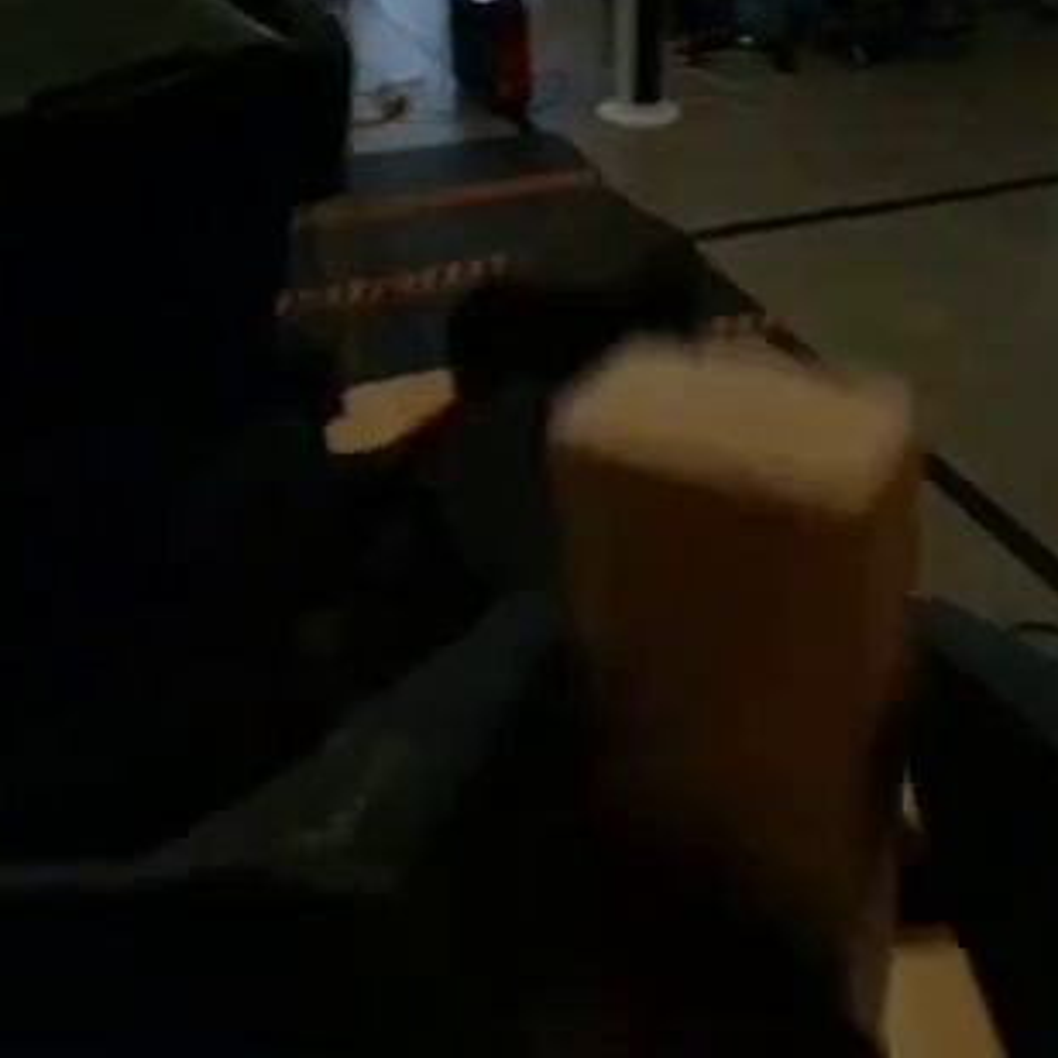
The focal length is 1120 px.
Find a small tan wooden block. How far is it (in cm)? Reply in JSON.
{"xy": [733, 458], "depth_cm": 8.4}
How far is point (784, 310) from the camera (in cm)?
284.8
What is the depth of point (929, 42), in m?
4.789
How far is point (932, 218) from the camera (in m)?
3.348
